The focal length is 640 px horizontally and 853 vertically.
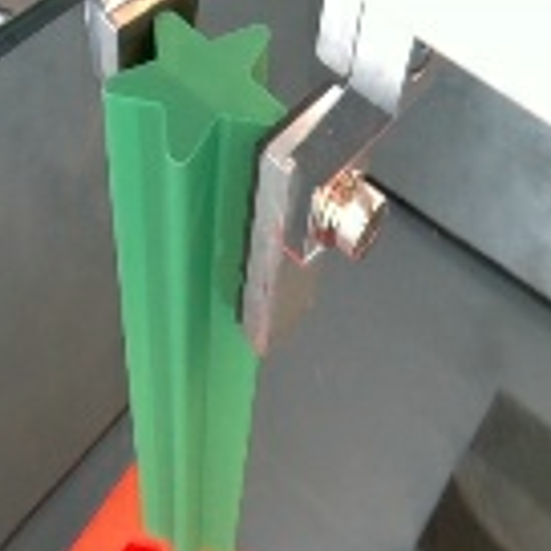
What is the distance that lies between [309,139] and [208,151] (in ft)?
0.07

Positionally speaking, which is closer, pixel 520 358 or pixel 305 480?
pixel 305 480

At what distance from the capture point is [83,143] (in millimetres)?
459

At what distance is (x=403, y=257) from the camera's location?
0.60 m

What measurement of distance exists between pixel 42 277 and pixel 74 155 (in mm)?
72

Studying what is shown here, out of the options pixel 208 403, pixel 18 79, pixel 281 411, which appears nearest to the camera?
pixel 208 403

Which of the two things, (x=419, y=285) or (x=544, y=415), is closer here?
(x=544, y=415)

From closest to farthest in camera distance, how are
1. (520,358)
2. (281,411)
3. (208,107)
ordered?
1. (208,107)
2. (281,411)
3. (520,358)

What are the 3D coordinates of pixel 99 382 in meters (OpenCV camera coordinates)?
(-0.130, 0.059, 0.456)

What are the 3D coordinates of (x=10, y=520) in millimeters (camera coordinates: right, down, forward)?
(-181, 125, 403)

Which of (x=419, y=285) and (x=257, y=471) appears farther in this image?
(x=419, y=285)

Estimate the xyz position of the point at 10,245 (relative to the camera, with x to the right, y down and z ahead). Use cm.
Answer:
(-18.1, -1.7, 41.7)

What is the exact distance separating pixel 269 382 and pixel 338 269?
11.7cm

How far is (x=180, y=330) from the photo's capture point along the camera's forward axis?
0.14 meters

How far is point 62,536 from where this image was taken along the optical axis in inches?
16.32

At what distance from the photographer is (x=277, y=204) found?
10.7 centimetres

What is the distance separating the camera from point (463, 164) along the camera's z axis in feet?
2.01

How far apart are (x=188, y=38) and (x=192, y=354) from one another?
0.173ft

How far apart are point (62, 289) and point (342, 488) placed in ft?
0.75

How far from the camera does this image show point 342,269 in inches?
23.04

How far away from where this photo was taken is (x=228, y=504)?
7.83 inches

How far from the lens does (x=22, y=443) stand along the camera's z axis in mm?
412

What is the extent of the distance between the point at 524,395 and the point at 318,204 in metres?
0.47
